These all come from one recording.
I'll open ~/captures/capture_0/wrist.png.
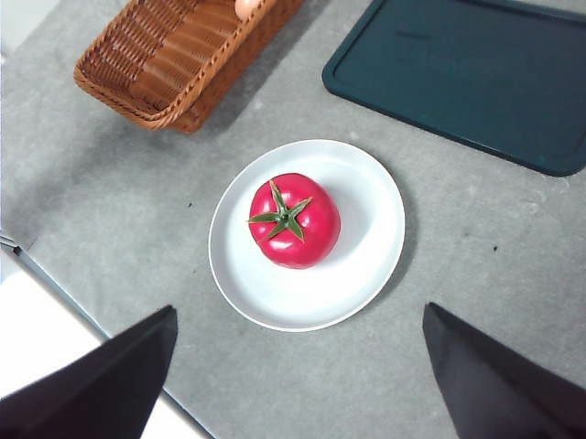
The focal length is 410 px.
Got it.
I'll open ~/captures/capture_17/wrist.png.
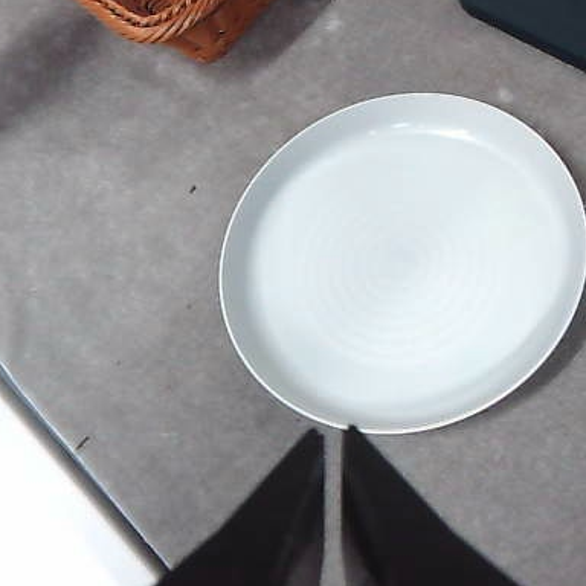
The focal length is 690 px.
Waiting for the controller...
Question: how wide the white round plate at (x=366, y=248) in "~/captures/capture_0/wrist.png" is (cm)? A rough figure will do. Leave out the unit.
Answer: 18

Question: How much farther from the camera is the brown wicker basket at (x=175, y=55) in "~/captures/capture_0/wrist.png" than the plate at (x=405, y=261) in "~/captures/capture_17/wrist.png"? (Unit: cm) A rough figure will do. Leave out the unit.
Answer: 18

